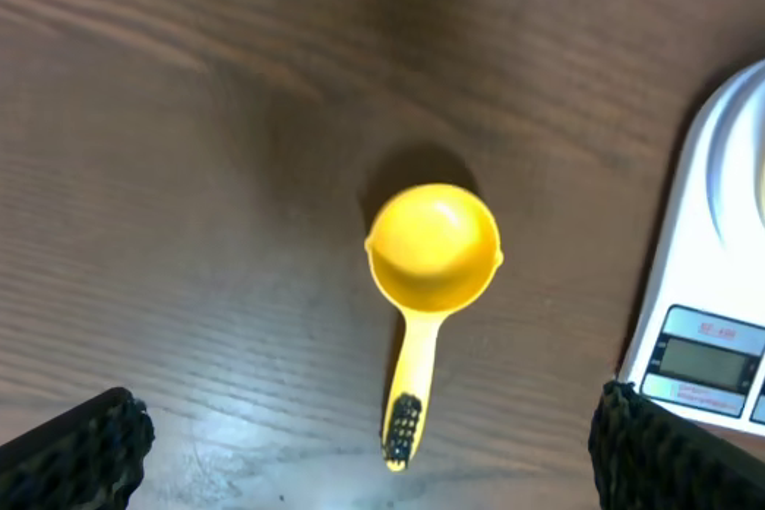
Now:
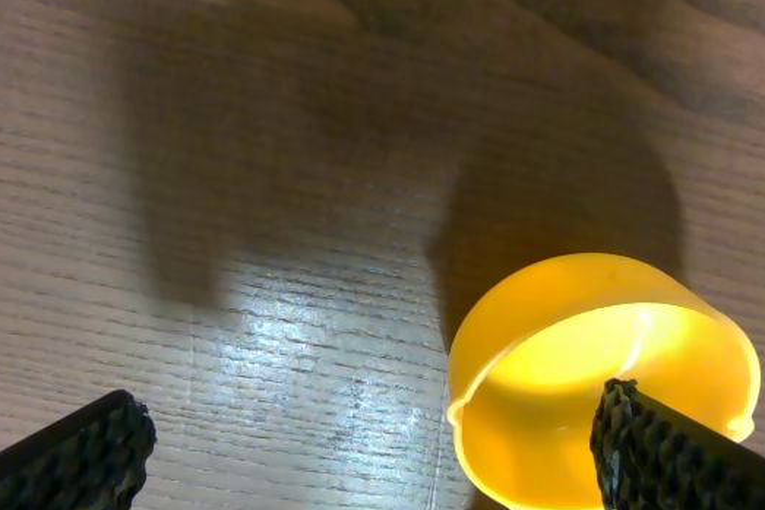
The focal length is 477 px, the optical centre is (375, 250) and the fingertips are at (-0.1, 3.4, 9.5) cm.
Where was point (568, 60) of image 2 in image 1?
[417, 115]
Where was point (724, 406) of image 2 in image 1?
[492, 251]
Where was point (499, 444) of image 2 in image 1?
[398, 289]
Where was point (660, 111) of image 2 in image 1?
[458, 137]
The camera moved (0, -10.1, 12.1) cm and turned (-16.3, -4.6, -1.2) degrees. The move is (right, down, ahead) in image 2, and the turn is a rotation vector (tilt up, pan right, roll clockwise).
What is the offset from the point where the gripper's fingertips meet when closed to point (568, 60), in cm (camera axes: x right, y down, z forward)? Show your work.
Match in image 1: (417, 115)
Lens distortion: small
Corrected for the turn = (417, 115) rotated by (16.3, 4.6, 1.2) degrees = (470, -50)
Shift in y = -50 − 60 = -110 px
Pixels from centre = -50 − 250 = -300 px
Depth = (focal length × move down − pixels from centre × move ahead) ÷ shift = (477 × (-10.1) − (-300) × 12.1) ÷ (-110) = (-4817.7 − (-3630)) ÷ (-110) = -1187.7 ÷ (-110) = 10.8 cm
Right of the camera = (x − centre x) × depth ÷ focal length = (568 − 375) × 10.8 ÷ 477 = 4.4 cm
Down from the camera = (y − centre y) × depth ÷ focal length = (60 − 250) × 10.8 ÷ 477 = -4.3 cm
Offset = (right, down, depth) − fingertips = (4.4, -4.3, 10.8) − (-0.1, 3.4, 9.5) = (4.5, -7.7, 1.3) cm
Between the fingers? no
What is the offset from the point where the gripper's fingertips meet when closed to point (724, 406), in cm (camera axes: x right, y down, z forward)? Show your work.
Match in image 1: (492, 251)
Lens distortion: small
Corrected for the turn = (492, 251) rotated by (16.3, 4.6, 1.2) degrees = (541, 113)
Shift in y = 113 − 406 = -293 px
Pixels from centre = 113 − 250 = -137 px
Depth = (focal length × move down − pixels from centre × move ahead) ÷ shift = (477 × (-10.1) − (-137) × 12.1) ÷ (-293) = (-4817.7 − (-1657.7)) ÷ (-293) = -3160 ÷ (-293) = 10.8 cm
Right of the camera = (x − centre x) × depth ÷ focal length = (724 − 375) × 10.8 ÷ 477 = 7.9 cm
Down from the camera = (y − centre y) × depth ÷ focal length = (406 − 250) × 10.8 ÷ 477 = 3.5 cm
Offset = (right, down, depth) − fingertips = (7.9, 3.5, 10.8) − (-0.1, 3.4, 9.5) = (8.0, 0.1, 1.3) cm
Between the fingers? no
